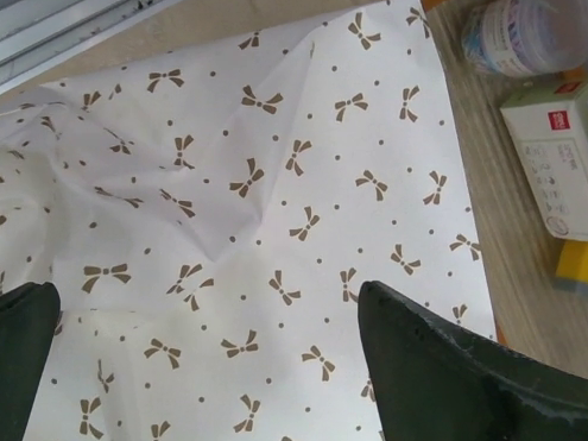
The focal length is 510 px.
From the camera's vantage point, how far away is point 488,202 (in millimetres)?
408

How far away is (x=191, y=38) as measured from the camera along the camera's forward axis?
0.922 feet

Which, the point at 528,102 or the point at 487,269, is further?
the point at 487,269

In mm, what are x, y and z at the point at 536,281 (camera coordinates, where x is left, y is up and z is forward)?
(-195, -49, 444)

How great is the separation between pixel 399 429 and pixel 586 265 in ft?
1.163

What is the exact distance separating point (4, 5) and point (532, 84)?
345 mm

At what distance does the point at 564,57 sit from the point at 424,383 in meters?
0.294

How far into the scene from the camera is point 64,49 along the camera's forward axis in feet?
0.860

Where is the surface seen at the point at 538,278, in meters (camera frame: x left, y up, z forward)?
(-0.197, -0.047, 0.445)

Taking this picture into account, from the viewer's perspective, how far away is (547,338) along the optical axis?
0.459 m

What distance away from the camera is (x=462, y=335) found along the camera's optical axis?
10.6 centimetres

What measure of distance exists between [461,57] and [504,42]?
46mm

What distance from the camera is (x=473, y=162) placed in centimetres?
39.7

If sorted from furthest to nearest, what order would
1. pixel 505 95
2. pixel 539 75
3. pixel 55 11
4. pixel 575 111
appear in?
pixel 505 95
pixel 539 75
pixel 575 111
pixel 55 11

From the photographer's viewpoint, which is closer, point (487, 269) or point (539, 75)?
point (539, 75)

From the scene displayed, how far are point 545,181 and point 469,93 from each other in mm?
82

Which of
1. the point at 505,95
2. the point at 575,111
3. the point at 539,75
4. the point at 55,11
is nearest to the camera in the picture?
the point at 55,11

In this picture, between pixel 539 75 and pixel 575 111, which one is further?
pixel 539 75

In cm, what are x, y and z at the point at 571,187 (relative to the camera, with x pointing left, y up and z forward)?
(-18.7, 2.3, 37.1)

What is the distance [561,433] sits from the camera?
65 millimetres

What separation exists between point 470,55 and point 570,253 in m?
0.176

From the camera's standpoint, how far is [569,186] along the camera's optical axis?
371 millimetres

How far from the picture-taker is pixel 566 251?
0.421m
